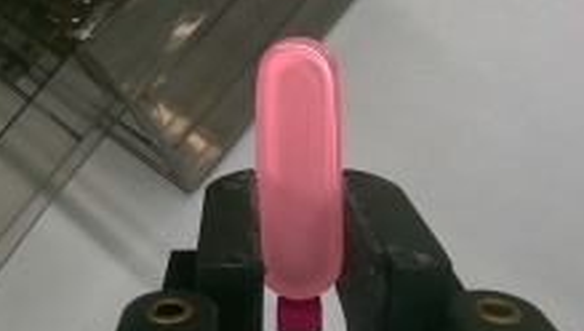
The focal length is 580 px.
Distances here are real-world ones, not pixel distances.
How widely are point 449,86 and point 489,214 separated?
5.8cm

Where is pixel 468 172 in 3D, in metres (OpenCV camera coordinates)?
(0.068, 0.003, 0.231)

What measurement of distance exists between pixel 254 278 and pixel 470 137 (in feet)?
0.590

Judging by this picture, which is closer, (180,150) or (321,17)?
(180,150)

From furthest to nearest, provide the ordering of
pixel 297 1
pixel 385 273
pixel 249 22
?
1. pixel 297 1
2. pixel 249 22
3. pixel 385 273

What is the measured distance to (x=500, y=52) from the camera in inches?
9.93

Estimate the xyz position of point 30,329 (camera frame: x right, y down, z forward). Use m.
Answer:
(-0.106, 0.067, 0.227)

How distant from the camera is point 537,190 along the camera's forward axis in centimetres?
22.5

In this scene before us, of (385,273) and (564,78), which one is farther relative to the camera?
(564,78)

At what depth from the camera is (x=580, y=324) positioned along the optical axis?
0.203 m

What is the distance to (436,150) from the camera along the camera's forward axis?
23.7cm

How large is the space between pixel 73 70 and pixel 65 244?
11.1cm

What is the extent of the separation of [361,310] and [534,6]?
0.713ft

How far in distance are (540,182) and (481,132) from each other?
0.030m

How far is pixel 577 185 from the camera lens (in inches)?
8.80

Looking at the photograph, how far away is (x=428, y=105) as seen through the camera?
0.807 feet

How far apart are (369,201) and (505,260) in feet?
0.468

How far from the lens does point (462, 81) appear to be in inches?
9.79

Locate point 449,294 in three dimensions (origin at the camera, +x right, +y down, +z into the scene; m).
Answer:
(0.020, 0.017, 0.076)

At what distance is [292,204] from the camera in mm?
90

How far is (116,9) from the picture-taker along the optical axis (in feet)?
0.502

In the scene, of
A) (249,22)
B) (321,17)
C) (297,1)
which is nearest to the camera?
(249,22)

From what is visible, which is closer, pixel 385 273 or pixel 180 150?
pixel 385 273
